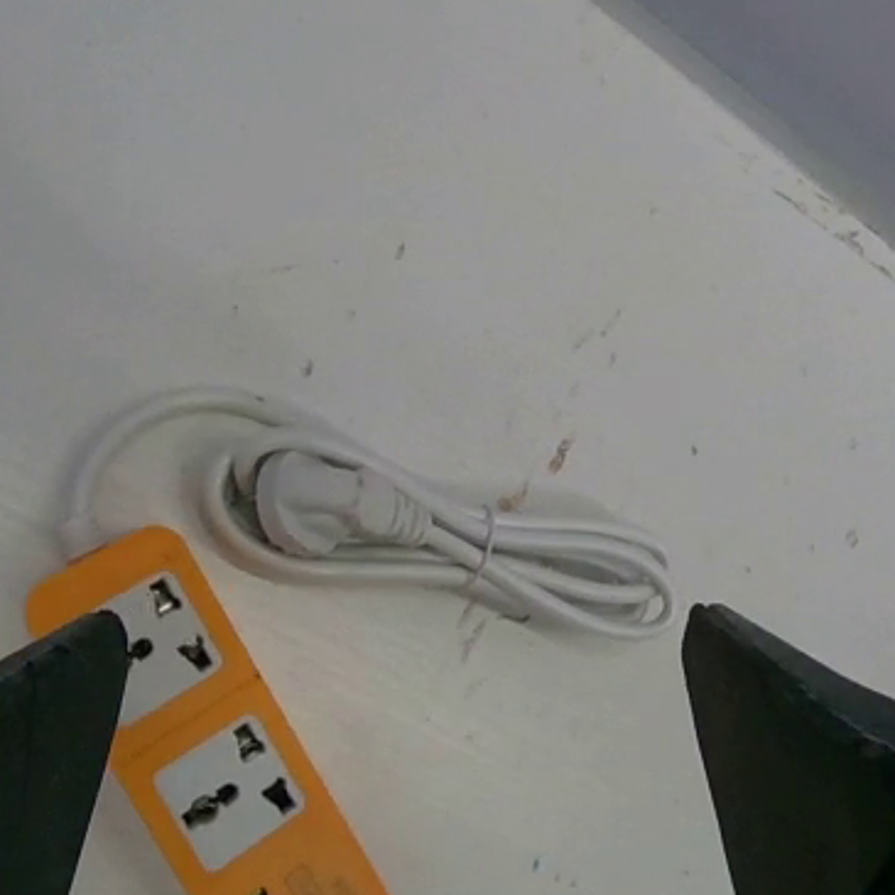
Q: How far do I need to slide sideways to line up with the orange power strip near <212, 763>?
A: 6 centimetres left
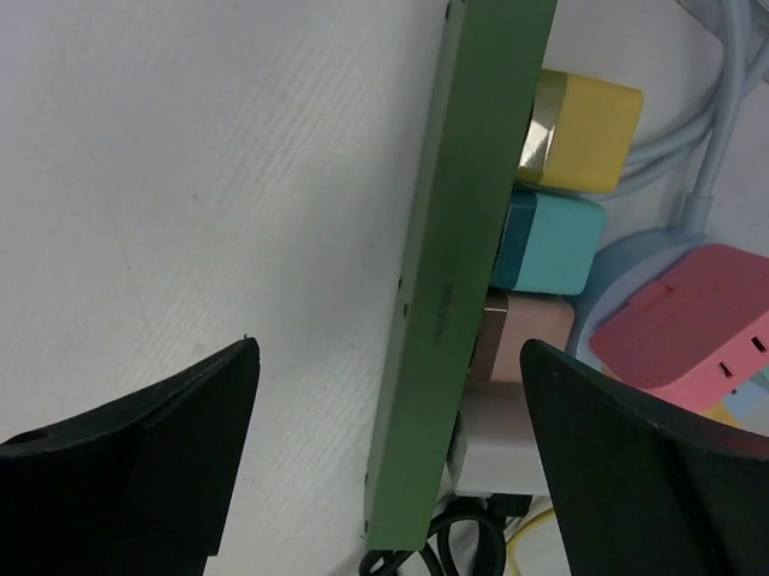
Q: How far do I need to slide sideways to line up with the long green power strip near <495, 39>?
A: 3 centimetres right
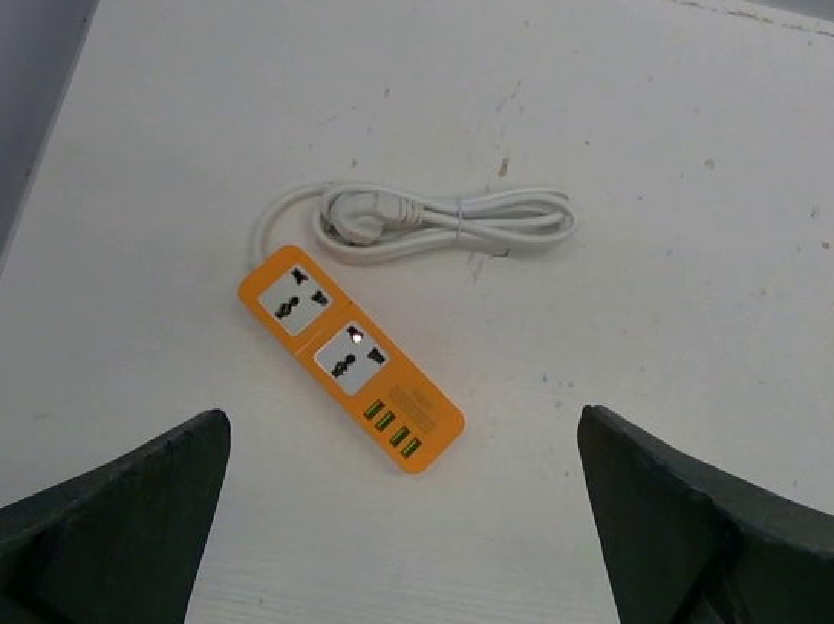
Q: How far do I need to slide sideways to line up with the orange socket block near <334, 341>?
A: 5 centimetres left
